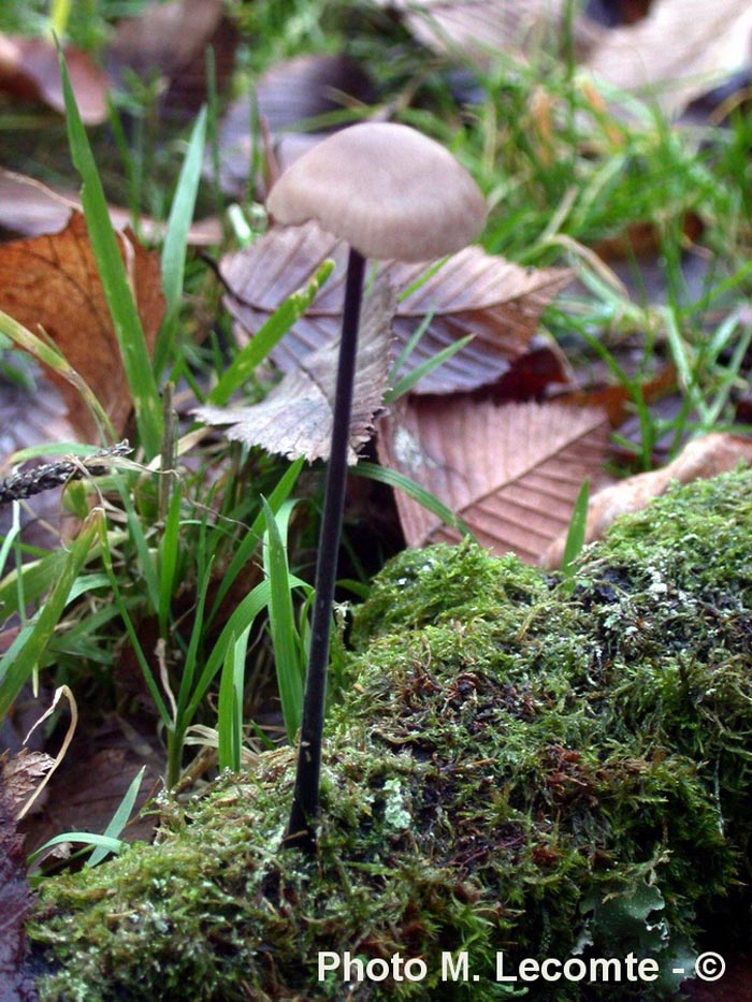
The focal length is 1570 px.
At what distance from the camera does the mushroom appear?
about 19.2 cm
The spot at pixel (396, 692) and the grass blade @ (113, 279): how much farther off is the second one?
about 5.0 cm
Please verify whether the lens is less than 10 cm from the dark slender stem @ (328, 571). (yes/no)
no
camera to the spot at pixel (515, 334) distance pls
about 33.4 cm
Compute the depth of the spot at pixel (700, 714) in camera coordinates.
about 23.9 cm
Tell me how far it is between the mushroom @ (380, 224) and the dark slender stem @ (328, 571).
about 4.6 cm
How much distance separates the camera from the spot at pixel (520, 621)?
about 24.6 cm
